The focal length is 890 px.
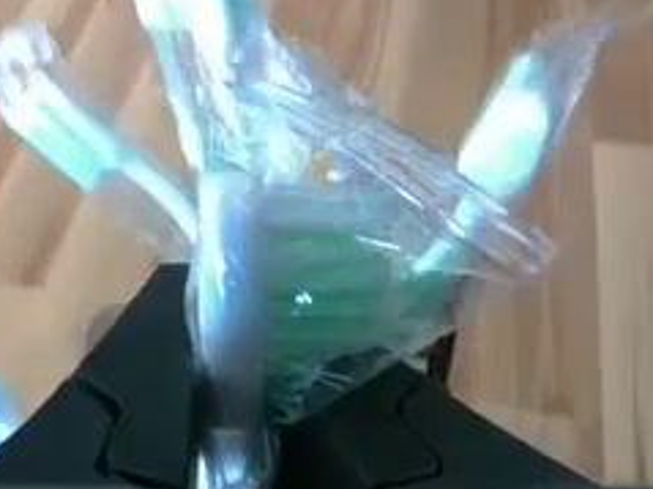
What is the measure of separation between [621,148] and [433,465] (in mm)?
389

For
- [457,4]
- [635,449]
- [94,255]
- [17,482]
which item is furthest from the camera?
[457,4]

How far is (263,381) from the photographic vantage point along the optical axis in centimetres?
8.6

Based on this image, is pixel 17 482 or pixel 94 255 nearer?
pixel 17 482

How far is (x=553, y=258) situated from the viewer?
1.279 ft

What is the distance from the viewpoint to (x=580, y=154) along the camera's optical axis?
428mm

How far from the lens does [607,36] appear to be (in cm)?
48.1

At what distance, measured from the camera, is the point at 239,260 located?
0.083 metres

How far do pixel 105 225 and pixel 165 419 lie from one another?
34.1 cm

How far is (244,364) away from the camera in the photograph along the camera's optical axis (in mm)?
83

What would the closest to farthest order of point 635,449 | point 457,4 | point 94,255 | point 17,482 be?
point 17,482 → point 635,449 → point 94,255 → point 457,4

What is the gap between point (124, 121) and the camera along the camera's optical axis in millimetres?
441

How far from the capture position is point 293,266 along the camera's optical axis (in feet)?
0.276

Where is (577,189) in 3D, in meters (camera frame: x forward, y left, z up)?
(0.415, -0.106, 0.025)

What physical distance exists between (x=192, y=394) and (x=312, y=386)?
1.0cm

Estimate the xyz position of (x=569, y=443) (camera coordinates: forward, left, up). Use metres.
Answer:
(0.339, -0.082, -0.069)

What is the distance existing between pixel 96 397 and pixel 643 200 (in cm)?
37.3

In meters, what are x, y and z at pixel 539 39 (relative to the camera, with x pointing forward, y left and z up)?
(0.480, -0.107, 0.107)

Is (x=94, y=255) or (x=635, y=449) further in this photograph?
(x=94, y=255)

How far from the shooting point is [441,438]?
7.0 cm

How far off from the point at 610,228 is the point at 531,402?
94 millimetres

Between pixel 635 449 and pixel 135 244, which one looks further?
pixel 135 244

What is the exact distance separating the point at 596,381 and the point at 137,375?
30.3cm
